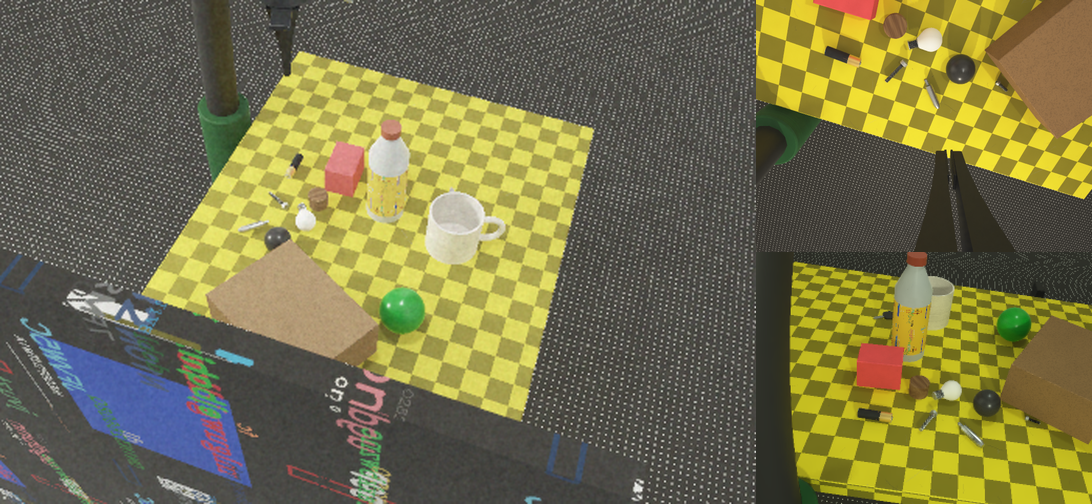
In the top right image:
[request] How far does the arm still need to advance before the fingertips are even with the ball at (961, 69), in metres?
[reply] 0.264 m.
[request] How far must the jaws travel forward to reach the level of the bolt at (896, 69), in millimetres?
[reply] 294 mm.
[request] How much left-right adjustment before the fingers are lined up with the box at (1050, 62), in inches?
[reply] Right by 5.6 in.
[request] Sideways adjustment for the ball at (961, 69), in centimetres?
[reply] Right by 3.5 cm.
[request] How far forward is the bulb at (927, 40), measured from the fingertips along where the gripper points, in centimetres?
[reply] 27.3 cm.
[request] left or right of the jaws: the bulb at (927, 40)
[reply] Left.
